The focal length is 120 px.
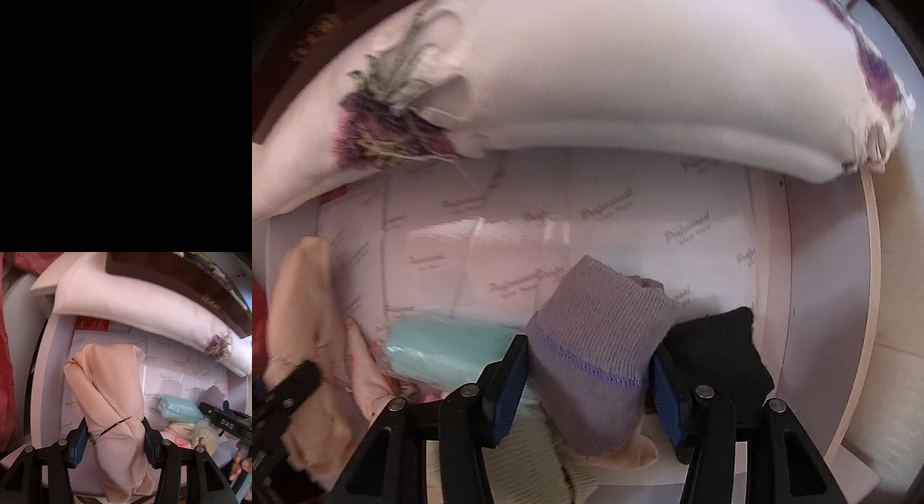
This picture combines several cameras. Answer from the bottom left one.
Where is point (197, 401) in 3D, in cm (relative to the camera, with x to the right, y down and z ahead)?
(16.2, 5.1, 23.1)

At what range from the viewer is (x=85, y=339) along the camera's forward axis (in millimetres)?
193

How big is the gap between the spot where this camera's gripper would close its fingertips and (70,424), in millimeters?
105

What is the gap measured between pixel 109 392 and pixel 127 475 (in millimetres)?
84

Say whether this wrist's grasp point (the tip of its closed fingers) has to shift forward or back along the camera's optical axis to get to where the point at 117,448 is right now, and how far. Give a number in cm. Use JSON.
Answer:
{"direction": "back", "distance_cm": 4.2}

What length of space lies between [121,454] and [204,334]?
0.169 m

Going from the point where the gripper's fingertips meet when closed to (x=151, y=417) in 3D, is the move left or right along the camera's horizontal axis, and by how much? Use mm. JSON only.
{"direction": "right", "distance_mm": 60}

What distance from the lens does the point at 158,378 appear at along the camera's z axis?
20.8cm

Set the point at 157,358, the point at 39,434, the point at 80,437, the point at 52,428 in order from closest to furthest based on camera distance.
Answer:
the point at 80,437 < the point at 39,434 < the point at 52,428 < the point at 157,358

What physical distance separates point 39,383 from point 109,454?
4.42 inches

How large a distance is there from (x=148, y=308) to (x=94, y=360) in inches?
3.12

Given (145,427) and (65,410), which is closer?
(145,427)

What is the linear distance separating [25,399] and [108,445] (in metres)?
0.233

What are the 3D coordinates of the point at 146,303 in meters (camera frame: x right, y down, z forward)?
(0.024, -0.080, 0.108)

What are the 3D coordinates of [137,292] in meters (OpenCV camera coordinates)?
(0.014, -0.093, 0.105)

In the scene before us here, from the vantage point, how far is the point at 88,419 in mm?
94

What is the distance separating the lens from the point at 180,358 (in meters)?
0.223

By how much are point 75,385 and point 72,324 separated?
0.476ft

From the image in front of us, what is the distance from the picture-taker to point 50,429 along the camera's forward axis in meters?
0.141

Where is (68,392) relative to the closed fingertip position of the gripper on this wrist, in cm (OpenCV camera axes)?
(-8.9, -1.7, 6.2)

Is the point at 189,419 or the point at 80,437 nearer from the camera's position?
the point at 80,437

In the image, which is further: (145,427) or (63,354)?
(63,354)

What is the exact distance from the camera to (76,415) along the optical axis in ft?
0.613

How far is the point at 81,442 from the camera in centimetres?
7.9

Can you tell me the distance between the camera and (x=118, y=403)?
0.312ft

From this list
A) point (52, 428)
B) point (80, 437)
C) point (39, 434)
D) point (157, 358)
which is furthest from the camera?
point (157, 358)

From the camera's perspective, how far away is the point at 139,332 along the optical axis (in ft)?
0.702
